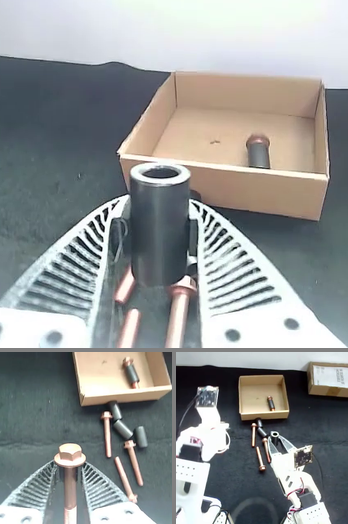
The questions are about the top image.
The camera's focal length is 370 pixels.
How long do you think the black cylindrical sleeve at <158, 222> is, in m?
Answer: 0.04 metres
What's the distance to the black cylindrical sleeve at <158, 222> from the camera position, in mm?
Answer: 111 millimetres
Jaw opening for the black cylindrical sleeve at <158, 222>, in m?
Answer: 0.02 metres
